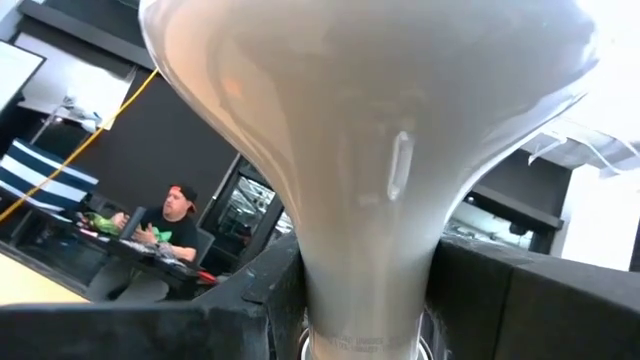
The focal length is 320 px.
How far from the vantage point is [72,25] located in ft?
11.673

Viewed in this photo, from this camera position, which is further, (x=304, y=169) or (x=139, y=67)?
(x=139, y=67)

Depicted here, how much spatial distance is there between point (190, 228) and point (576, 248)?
3889 millimetres

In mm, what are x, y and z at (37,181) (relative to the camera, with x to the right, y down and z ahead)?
(-1660, -10, 1864)

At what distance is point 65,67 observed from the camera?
3.469 metres

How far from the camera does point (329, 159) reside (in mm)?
66

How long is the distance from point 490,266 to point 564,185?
4758 millimetres

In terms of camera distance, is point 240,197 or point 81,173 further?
point 240,197

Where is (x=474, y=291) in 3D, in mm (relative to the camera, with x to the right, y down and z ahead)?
(34, 24, 71)

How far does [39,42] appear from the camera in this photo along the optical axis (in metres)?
3.483

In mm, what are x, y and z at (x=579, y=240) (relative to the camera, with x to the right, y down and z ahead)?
(2786, 622, 3472)

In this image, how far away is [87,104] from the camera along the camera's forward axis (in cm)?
346.2

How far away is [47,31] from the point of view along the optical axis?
351.4 centimetres

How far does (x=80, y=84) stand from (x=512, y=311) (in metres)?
4.467

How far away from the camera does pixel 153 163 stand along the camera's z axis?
9.635 ft

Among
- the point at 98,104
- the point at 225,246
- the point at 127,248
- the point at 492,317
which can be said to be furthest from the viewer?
the point at 98,104

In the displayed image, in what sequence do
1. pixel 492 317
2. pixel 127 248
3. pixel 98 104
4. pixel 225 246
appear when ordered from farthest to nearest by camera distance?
pixel 98 104
pixel 225 246
pixel 127 248
pixel 492 317

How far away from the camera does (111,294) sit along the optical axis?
2262 millimetres

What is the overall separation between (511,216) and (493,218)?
0.645ft

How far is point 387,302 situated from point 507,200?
428.3 centimetres

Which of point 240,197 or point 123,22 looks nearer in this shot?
point 240,197

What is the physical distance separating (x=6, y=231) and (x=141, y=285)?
96.9cm

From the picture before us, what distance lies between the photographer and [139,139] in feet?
9.729
